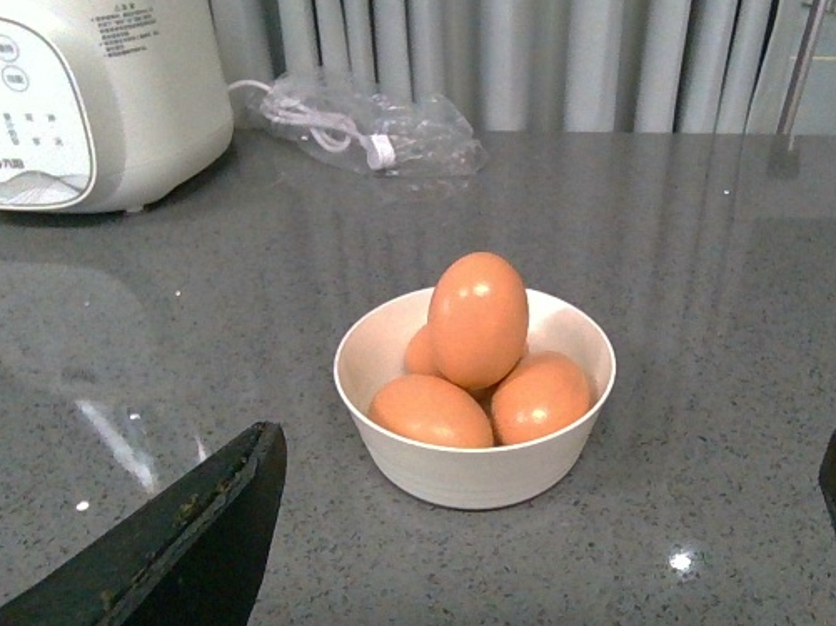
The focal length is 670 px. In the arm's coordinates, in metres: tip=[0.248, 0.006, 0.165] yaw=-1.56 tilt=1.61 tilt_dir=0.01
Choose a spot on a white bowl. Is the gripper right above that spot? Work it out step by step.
White bowl: pixel (473, 474)
Spot straight below the gripper: below the picture
Gap right in the picture: about -0.017 m
Gap up in the picture: about 0.110 m
Picture right, in the arm's axes = (cos(yaw), sin(yaw)) = (cos(-1.56), sin(-1.56)) = (0.011, -1.000)
Picture up, in the arm's axes = (-sin(yaw), cos(yaw)) = (1.000, 0.011)
Move = gap right * picture right + gap up * picture up = -0.017 * (0.011, -1.000) + 0.110 * (1.000, 0.011) = (0.110, 0.018) m
Target = tip + move = (0.248, 0.006) + (0.110, 0.018) = (0.358, 0.024) m
Distance to move = sqrt(0.110^2 + 0.018^2) = 0.111 m
Lined up (within 0.02 m)? 0.111 >= 0.02, so no
